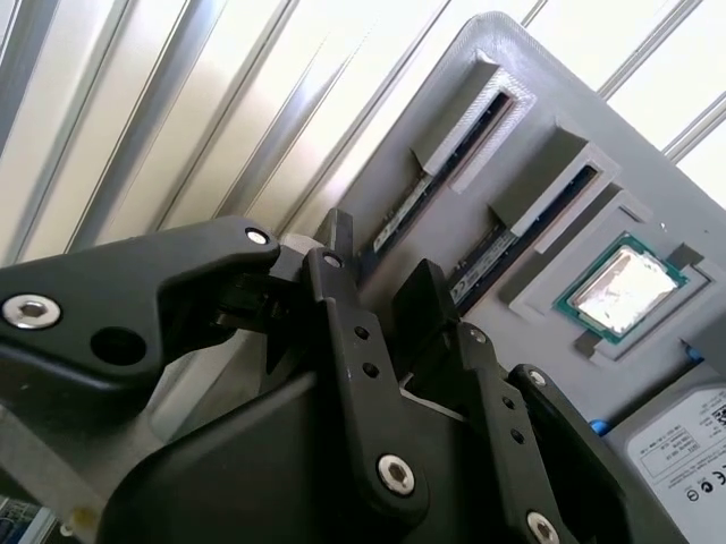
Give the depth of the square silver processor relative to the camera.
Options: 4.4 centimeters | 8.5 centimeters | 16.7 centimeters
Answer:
16.7 centimeters
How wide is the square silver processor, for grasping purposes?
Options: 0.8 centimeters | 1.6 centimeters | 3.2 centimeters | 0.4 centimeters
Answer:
3.2 centimeters
